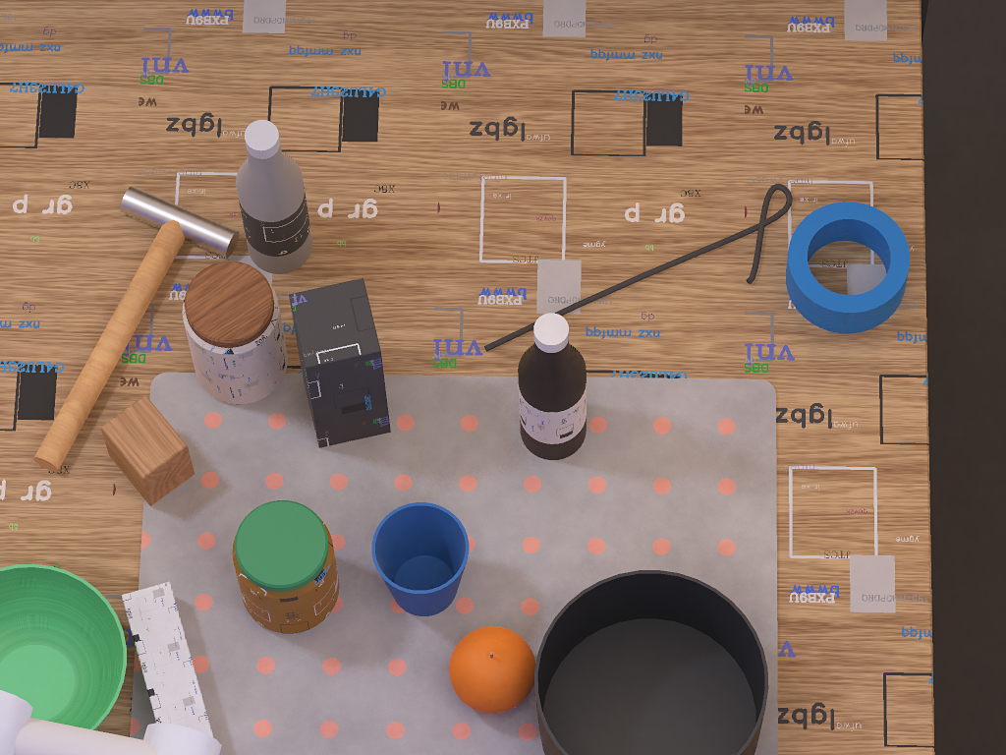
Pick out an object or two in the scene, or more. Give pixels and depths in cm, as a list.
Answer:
- bottle (552,391): 346.0 cm
- jar (286,566): 343.7 cm

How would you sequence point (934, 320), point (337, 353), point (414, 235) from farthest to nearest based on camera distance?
point (934, 320) → point (414, 235) → point (337, 353)

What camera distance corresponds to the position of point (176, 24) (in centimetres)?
377.8

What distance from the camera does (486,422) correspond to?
361.3 cm

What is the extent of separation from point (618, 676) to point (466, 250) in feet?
1.440

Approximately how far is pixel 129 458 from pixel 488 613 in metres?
0.348

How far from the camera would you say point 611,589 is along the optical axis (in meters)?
3.451

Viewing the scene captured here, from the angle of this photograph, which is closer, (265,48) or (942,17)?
(265,48)

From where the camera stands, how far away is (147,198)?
3.681 meters

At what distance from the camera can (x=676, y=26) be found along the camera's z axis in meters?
3.767

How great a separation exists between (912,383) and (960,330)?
0.724 metres

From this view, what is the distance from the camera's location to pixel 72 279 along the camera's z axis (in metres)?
3.679

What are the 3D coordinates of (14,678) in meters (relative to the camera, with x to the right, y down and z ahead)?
(-0.433, 0.267, 3.527)

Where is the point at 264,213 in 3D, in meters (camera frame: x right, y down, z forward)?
(-0.213, -0.146, 3.555)

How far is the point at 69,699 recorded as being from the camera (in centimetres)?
351.9

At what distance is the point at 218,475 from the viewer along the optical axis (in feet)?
11.807

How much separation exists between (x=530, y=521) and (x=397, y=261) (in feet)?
0.936

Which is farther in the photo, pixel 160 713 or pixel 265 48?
pixel 265 48
